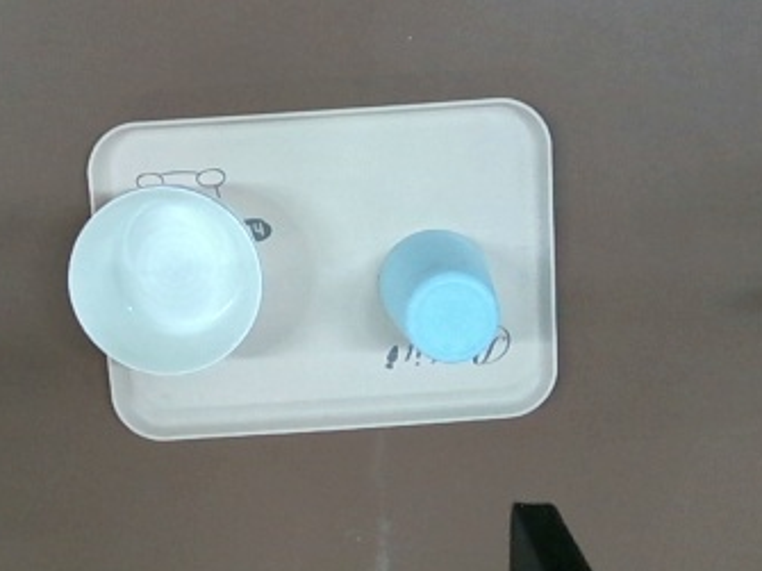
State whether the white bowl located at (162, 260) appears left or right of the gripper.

left

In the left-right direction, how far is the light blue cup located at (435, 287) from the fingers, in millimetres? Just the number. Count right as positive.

82

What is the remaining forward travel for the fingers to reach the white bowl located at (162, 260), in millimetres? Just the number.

414

